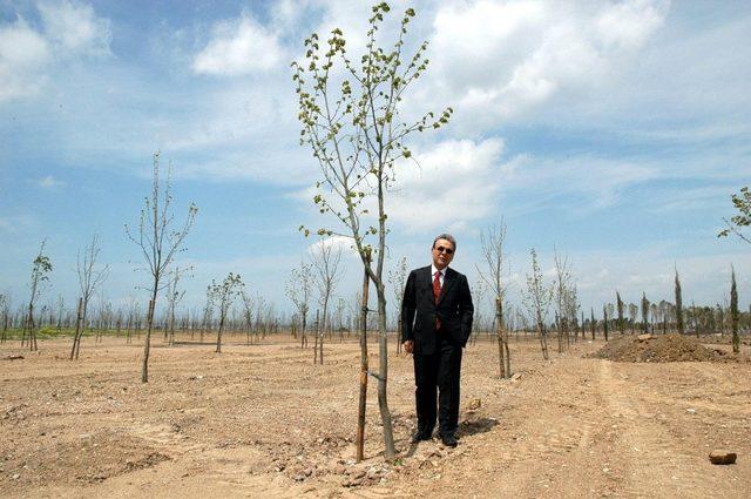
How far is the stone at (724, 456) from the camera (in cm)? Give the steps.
Edges: (708, 457), (737, 457)
Actual span ~ 23.8 cm
Span in the image = 737 - 708 = 29 px
Focal length ~ 520 px
Distance = focal length * actual span / span in the image = 520 * 23.8 / 29 = 426.8 cm
